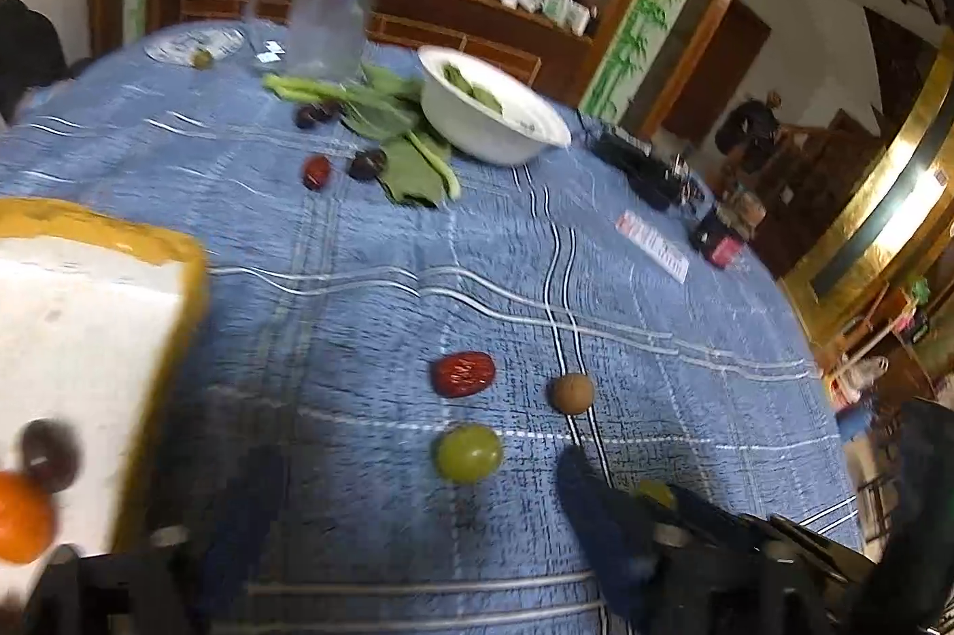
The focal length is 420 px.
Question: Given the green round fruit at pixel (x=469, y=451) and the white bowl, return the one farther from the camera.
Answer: the white bowl

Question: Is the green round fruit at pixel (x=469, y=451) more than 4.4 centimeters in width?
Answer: no

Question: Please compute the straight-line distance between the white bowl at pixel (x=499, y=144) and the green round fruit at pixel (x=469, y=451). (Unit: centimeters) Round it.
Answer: 25 centimeters

